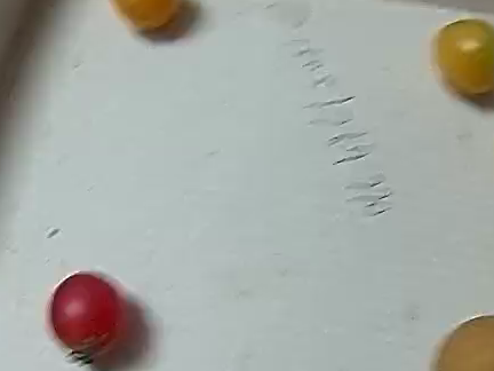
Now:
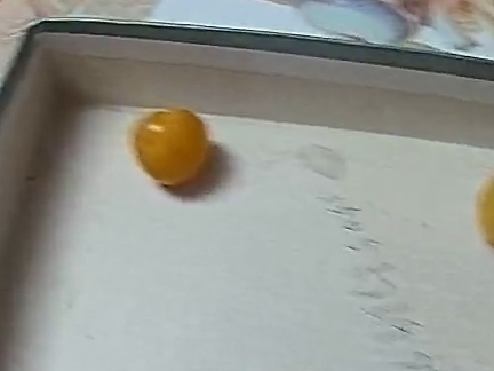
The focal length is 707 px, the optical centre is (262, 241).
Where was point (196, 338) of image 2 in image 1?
[160, 159]
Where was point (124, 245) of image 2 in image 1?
[100, 83]
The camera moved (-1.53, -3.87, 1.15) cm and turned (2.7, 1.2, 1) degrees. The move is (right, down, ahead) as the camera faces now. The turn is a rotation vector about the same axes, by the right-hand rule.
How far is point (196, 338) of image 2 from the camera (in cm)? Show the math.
In image 1: (160, 159)
Lens distortion: small
Corrected for the turn = (160, 159) rotated by (-2.7, -1.2, -1) degrees = (144, 194)
Parallax in y = 194 - 338 = -144 px
Pixels from centre = 194 - 241 = -47 px
Depth = (focal length * move down - pixels from centre * move ahead) / parallax = (707 * (-3.87) - (-47) * 1.15) / (-144) = (-2736.09 - (-54.05)) / (-144) = -2682.04 / (-144) = 18.6 cm
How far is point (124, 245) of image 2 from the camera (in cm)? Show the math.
In image 1: (100, 83)
Lens distortion: too large to triangulate
Depth by eye ≈ 19.7 cm
